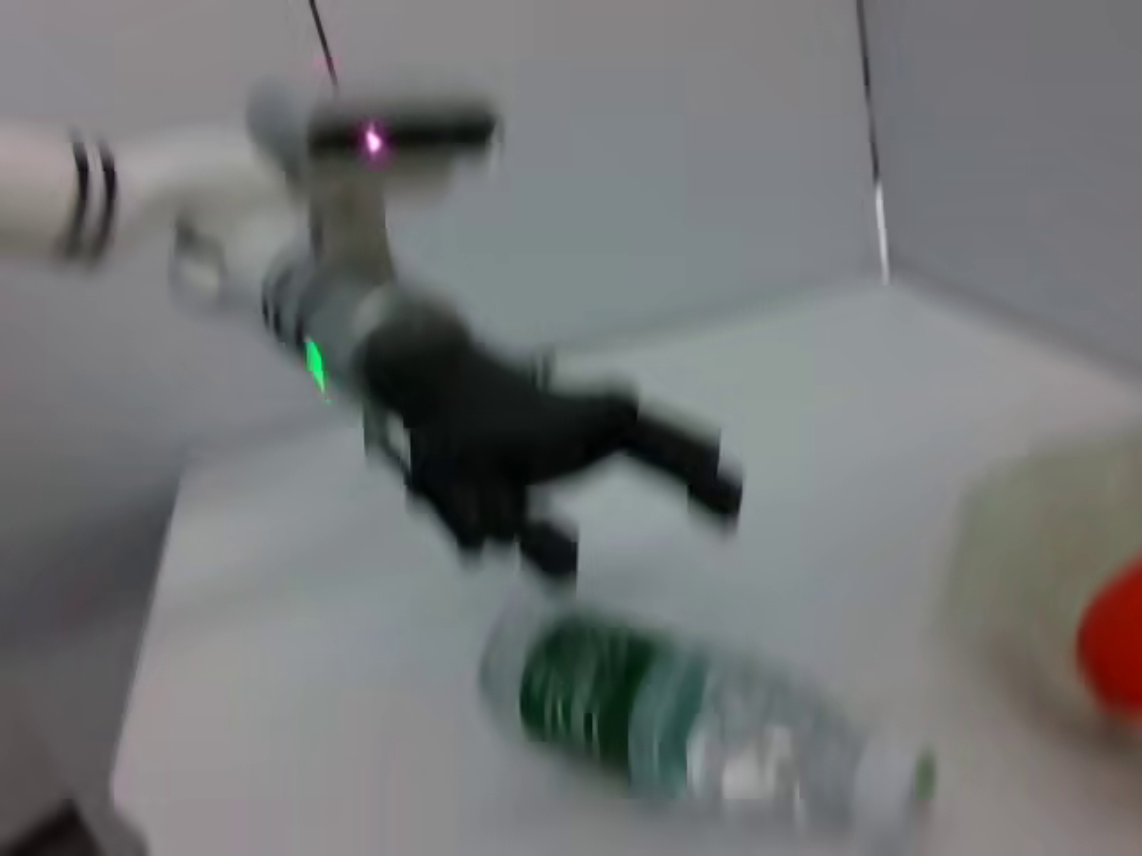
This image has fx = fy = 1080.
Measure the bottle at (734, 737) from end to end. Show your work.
True size ≈ 17.9 cm
Opposite edges: (481, 661), (931, 797)
Size in the image = √((931 - 481)² + (797 - 661)²) = 470 px
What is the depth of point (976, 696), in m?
0.43
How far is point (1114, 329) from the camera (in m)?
0.67
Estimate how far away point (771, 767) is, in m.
0.37
